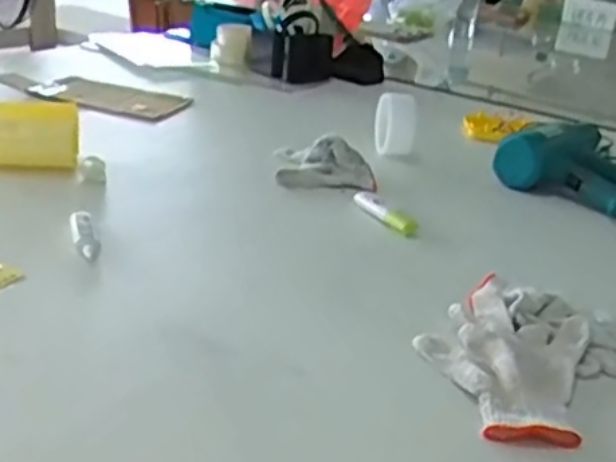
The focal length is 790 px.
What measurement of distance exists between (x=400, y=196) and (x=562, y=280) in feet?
0.903

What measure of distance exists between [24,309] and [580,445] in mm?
453

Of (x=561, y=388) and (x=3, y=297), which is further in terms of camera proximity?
(x=3, y=297)

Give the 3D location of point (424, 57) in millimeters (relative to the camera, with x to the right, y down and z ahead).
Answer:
(374, -556, 2529)

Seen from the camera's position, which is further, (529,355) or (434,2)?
(434,2)

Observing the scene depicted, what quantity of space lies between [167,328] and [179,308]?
0.038 m

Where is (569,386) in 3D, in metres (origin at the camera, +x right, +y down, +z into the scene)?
(0.208, 0.123, 0.624)

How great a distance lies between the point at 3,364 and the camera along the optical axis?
0.608m

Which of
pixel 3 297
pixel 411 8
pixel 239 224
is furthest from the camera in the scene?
pixel 411 8

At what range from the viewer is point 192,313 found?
0.718 meters

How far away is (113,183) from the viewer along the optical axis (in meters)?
1.019

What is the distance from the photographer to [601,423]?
1.962 ft

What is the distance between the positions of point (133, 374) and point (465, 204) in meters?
0.611

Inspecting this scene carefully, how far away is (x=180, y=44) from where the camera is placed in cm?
180.2

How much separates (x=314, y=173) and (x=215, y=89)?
1.750ft

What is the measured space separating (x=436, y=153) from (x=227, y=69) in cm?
65.0

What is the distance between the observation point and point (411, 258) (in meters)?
0.881

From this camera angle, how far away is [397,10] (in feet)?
8.566

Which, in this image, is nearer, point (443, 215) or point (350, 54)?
point (443, 215)

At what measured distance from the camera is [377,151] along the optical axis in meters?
1.198

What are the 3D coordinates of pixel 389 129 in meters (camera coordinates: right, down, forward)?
(0.121, -0.150, 1.172)

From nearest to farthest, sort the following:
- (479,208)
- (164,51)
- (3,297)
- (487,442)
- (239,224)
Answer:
(487,442)
(3,297)
(239,224)
(479,208)
(164,51)

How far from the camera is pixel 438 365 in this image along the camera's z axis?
25.21 inches
